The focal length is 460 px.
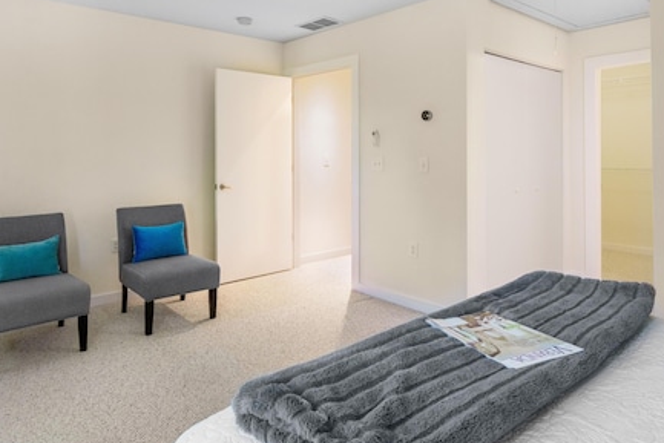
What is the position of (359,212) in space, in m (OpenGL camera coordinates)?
(0.24, 0.10, -4.23)

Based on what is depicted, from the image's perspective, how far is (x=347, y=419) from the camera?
1.07 metres

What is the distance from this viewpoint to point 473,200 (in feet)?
11.6

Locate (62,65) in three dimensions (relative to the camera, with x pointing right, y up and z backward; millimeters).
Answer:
(-2132, 1234, -3362)

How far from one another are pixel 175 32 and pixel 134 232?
188 cm

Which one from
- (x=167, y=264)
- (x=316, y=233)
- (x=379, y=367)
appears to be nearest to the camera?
(x=379, y=367)

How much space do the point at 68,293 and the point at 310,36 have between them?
3.23m

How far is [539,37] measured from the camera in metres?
4.12

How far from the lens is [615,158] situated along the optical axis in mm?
6178

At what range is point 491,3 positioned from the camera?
357cm

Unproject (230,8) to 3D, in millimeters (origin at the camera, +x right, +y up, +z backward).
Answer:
(-836, 1758, -3580)

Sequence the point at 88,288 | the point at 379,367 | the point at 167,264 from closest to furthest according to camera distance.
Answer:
the point at 379,367 → the point at 88,288 → the point at 167,264

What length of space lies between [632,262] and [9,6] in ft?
22.0

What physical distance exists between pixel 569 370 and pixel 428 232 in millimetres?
2424

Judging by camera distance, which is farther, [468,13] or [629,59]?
[629,59]

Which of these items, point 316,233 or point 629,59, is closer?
point 629,59

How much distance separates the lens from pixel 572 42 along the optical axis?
4.49 meters

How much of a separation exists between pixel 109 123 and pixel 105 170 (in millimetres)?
404

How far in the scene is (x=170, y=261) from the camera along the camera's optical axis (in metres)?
3.49

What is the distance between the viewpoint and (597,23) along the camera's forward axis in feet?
13.8

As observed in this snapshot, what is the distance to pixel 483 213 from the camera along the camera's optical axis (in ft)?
12.0

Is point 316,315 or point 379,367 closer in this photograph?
point 379,367

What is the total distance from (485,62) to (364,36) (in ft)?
3.52
